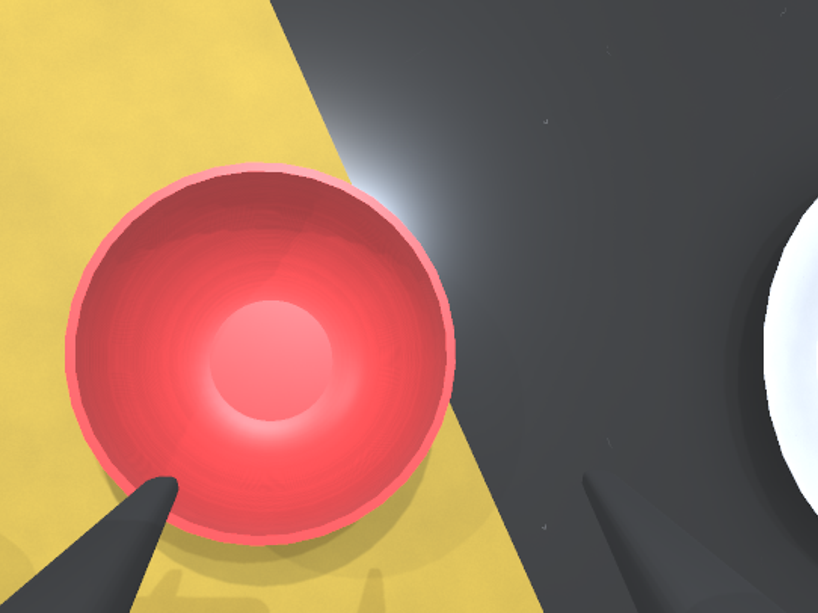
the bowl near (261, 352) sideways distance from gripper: left by 45 mm
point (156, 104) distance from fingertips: 212 mm
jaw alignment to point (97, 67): left by 110 mm / up by 61 mm
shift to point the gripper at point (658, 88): right by 127 mm / up by 52 mm
